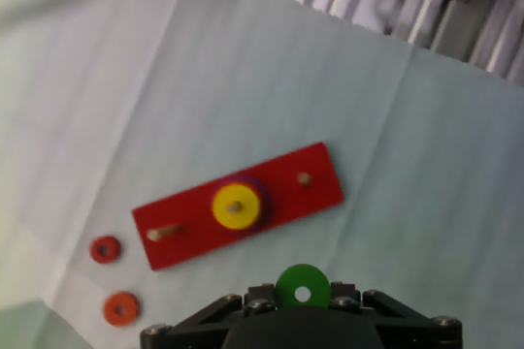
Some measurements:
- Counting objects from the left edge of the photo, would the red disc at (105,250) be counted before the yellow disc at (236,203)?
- Yes
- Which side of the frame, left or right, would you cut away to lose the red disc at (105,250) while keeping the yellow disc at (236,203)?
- Left
